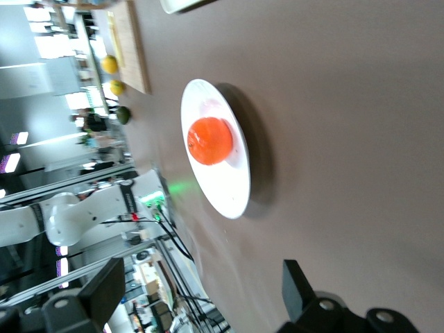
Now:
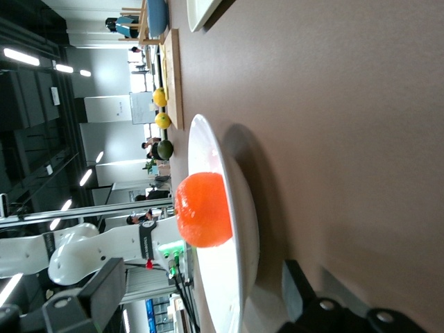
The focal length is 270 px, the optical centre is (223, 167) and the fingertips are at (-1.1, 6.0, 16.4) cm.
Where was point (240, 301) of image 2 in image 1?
[249, 184]
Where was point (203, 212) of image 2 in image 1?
[212, 141]
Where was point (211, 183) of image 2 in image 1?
[215, 122]
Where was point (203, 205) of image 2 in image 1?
[211, 136]
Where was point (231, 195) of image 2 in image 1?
[237, 122]
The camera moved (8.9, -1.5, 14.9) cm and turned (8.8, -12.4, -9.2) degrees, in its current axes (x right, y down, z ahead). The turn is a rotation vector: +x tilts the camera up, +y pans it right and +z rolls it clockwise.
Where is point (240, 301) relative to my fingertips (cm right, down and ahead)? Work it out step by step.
Same point in image 1: (249, 184)
Lens distortion: small
Corrected for the turn = (249, 184) rotated by (-8.8, 12.4, 9.2) degrees = (305, 237)
Parallax in x = 305 - 240 = 65 px
Pixels from centre = 305 - 223 = 82 px
Depth = (focal length · move right - pixels from centre · move ahead) / parallax = (270 · 8.9 - 82 · 14.9) / 65 = (2403 - 1221.8) / 65 = 1181.2 / 65 = 18.2 cm
Right of the camera = (x - centre x) · depth / focal length = (240 - 223) · 18.2 / 270 = 1.1 cm
Down from the camera = (y - centre y) · depth / focal length = (301 - 167) · 18.2 / 270 = 9.0 cm
From the fingertips = (right, down, depth) - fingertips = (1.1, 9.0, 18.2) - (-1.1, 6.0, 16.4) = (2.2, 3.0, 1.8) cm
Between the fingers? no
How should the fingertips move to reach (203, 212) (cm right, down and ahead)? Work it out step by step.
Same point in image 1: (212, 141)
Lens distortion: small
Corrected for the turn = (212, 141) rotated by (-8.8, 12.4, 9.2) degrees = (272, 186)
Parallax in x = 272 - 203 = 69 px
Pixels from centre = 272 - 223 = 49 px
Depth = (focal length · move right - pixels from centre · move ahead) / parallax = (270 · 8.9 - 49 · 14.9) / 69 = (2403 - 730.1) / 69 = 1672.9 / 69 = 24.2 cm
Right of the camera = (x - centre x) · depth / focal length = (203 - 223) · 24.2 / 270 = -1.8 cm
Down from the camera = (y - centre y) · depth / focal length = (212 - 167) · 24.2 / 270 = 4.0 cm
From the fingertips = (right, down, depth) - fingertips = (-1.8, 4.0, 24.2) - (-1.1, 6.0, 16.4) = (-0.7, -2.0, 7.8) cm
Between the fingers? no
